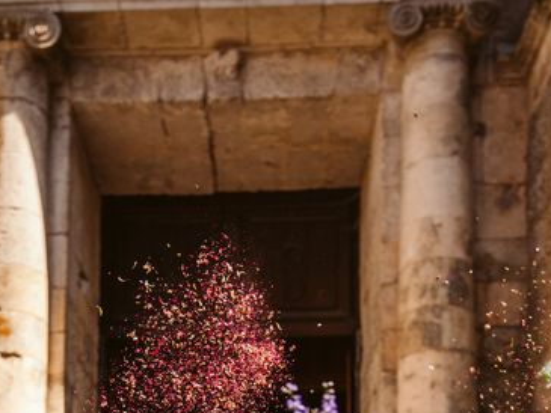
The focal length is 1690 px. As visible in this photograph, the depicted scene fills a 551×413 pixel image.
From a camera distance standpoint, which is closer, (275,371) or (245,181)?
(275,371)

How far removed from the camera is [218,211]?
9.34 m

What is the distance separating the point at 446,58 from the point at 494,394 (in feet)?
5.26

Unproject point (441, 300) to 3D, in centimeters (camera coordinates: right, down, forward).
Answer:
(76, 43, 773)

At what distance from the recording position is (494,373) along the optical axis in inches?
311

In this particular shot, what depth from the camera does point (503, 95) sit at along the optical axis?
8347mm

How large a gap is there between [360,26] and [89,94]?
4.56 feet

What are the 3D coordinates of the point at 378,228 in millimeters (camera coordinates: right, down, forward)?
(506, 108, 8340)

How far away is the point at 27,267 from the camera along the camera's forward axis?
7.94 meters

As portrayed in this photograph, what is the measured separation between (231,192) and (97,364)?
1257 millimetres

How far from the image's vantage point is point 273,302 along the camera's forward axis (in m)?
9.08

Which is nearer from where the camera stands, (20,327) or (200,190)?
(20,327)

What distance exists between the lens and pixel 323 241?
925cm

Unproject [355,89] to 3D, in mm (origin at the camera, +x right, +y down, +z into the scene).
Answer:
(398, -582, 8428)

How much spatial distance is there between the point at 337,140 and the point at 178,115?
874 millimetres

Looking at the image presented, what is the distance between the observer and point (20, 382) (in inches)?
305

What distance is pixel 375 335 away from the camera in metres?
8.34

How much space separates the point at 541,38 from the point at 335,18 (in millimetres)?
999

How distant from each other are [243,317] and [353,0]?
167 cm

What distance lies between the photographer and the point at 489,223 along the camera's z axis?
8.17 meters
